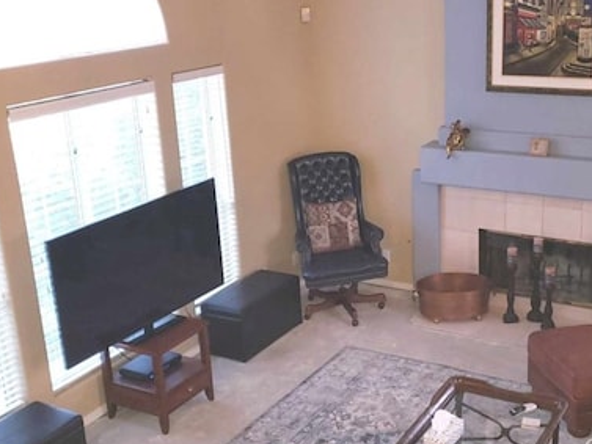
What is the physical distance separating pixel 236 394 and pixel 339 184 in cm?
198

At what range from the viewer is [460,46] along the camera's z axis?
563 cm

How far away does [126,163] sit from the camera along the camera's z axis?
5.01m

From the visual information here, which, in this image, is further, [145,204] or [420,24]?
[420,24]

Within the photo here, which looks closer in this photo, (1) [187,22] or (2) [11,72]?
(2) [11,72]

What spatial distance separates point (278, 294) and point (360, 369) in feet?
2.80

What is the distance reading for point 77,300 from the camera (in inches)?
174

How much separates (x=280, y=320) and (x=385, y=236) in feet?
4.21

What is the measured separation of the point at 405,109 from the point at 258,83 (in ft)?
3.78

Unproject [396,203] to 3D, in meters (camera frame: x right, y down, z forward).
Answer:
(0.81, -0.15, 6.44)

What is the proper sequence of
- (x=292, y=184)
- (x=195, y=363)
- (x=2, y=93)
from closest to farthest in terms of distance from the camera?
(x=2, y=93)
(x=195, y=363)
(x=292, y=184)

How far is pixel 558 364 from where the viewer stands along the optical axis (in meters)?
4.34

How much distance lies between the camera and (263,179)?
20.2 ft

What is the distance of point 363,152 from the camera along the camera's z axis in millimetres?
6466

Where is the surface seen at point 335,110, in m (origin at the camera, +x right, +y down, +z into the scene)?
(0.32, -0.91, 6.50)

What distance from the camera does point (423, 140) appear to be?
6142 mm

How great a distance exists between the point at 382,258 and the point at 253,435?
1.91 meters

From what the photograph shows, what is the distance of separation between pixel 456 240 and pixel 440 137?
2.83ft

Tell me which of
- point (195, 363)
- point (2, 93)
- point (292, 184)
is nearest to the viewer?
point (2, 93)

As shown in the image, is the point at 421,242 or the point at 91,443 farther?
the point at 421,242

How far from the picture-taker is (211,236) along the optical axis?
5358mm

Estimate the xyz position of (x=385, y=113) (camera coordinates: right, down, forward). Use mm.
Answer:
(704, -853, 6248)

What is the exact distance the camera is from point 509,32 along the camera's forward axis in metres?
5.40
